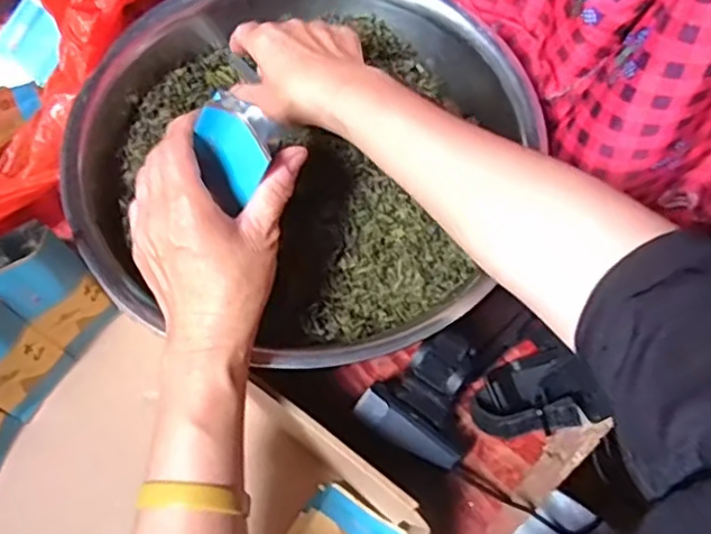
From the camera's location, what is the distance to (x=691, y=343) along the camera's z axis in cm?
29.6

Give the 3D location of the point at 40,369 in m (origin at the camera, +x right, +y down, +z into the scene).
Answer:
(-0.224, 0.073, 0.459)

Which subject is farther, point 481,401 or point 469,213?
point 481,401

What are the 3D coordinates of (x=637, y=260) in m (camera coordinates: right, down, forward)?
(0.132, -0.004, 0.330)

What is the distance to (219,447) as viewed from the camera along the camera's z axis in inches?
13.52

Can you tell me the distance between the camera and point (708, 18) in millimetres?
345

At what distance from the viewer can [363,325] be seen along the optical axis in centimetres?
44.7

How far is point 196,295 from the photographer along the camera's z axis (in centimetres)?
35.9

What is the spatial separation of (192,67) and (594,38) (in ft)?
1.006

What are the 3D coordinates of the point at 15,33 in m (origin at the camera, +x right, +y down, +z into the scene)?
(-0.293, -0.201, 0.533)

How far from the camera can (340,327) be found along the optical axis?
45.0 cm

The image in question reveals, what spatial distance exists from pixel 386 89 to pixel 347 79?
1.04 inches

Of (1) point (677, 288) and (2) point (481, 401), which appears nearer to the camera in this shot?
(1) point (677, 288)

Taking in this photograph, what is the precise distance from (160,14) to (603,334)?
15.76 inches

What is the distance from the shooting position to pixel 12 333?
16.77 inches

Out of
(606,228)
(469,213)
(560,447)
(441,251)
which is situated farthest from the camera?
(560,447)

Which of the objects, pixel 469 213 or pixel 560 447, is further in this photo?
pixel 560 447

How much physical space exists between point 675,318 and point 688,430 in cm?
4.6

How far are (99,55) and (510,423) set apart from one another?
39.6 cm

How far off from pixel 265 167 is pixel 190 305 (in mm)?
87

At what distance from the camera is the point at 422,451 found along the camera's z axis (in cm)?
44.9

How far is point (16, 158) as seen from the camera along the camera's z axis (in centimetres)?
50.8

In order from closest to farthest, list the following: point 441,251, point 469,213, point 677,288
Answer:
point 677,288
point 469,213
point 441,251
